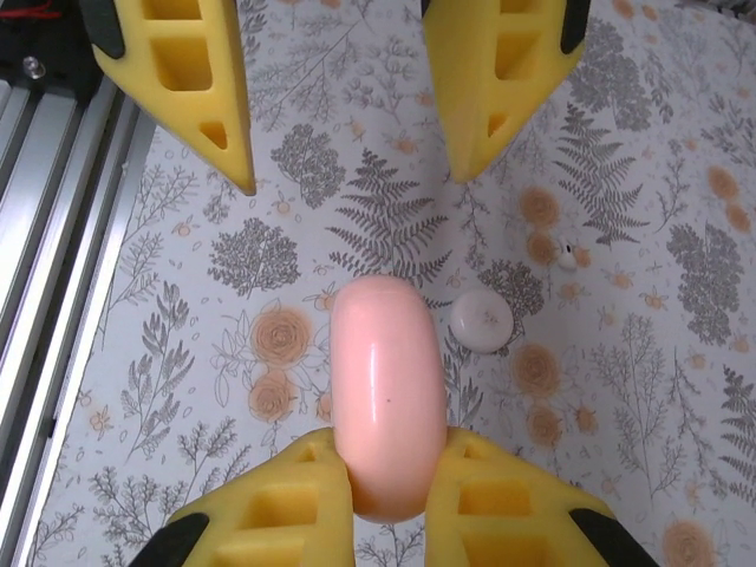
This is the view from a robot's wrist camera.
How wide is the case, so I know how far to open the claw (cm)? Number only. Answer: 2.0
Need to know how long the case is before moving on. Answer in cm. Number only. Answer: 4.3
